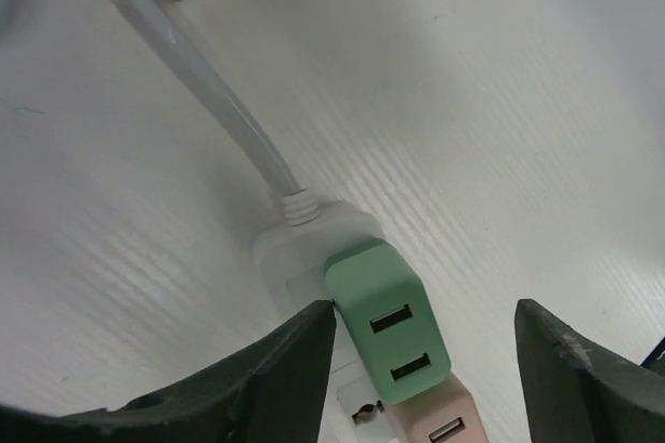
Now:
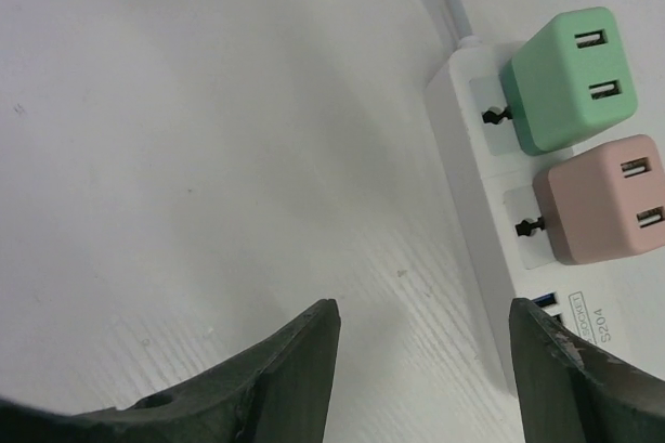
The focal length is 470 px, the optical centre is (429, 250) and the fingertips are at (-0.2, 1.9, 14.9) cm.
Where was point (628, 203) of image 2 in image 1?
out of view
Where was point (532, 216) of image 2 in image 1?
[370, 401]
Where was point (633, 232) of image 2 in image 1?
out of view
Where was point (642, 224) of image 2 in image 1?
out of view
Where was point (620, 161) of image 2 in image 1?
[428, 433]
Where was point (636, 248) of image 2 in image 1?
out of view
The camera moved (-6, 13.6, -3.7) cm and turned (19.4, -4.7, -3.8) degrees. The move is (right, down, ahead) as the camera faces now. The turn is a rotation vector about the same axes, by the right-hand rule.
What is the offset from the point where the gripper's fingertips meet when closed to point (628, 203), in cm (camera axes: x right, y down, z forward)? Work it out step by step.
Same point in image 1: out of view, so can't triangulate
Depth by eye ≈ 15.9 cm
Right of the camera = (x - centre x) * depth / focal length = (628 - 429) * 15.9 / 470 = 6.7 cm
Down from the camera = (y - centre y) * depth / focal length = (203 - 250) * 15.9 / 470 = -1.6 cm
Offset = (right, down, depth) - fingertips = (6.7, -1.6, 15.9) - (-0.2, 1.9, 14.9) = (6.9, -3.5, 1.0) cm
Between the fingers? no
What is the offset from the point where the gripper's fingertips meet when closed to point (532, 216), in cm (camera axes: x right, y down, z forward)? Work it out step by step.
Same point in image 1: (370, 401)
Lens distortion: small
Corrected for the turn = (370, 401) rotated by (-19.4, 4.7, 3.8) degrees = (384, 600)
Shift in y = 600 - 216 = 384 px
Pixels from centre = 600 - 250 = 350 px
Depth = (focal length * move down - pixels from centre * move ahead) / shift = (470 * 13.6 - 350 * (-3.7)) / 384 = (6392 - (-1295)) / 384 = 7687 / 384 = 20.0 cm
Right of the camera = (x - centre x) * depth / focal length = (532 - 429) * 20.0 / 470 = 4.4 cm
Down from the camera = (y - centre y) * depth / focal length = (216 - 250) * 20.0 / 470 = -1.4 cm
Offset = (right, down, depth) - fingertips = (4.4, -1.4, 20.0) - (-0.2, 1.9, 14.9) = (4.6, -3.3, 5.1) cm
Between the fingers? no
